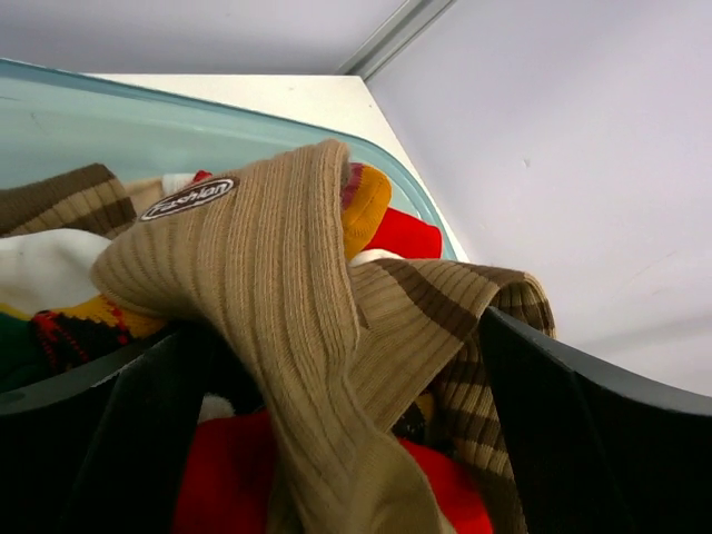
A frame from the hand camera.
### Can you tell how far the surface at <545, 137> is from the camera? Reply in plain English.
The range from the camera to the surface at <545, 137> is 482 millimetres.

### Compared with the surface at <141, 140>, is the surface at <616, 72> farther from the camera? Yes or no?
yes

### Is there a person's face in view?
No, there is no face in view.

### What's the depth to the surface at <359, 124>? Reply in plain English.
The picture puts the surface at <359, 124> at a depth of 488 millimetres.

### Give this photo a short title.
Gripper over colorful knitwear

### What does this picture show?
Two dark gripper fingers reach around a ribbed tan knit item, with more colorful knitwear piled in a pale blue-green container beside a light wall.

### From the camera's viewpoint, is the tan sock at pixel <261, 279> closer in than the bin at pixel <101, 124>? Yes or no?
yes

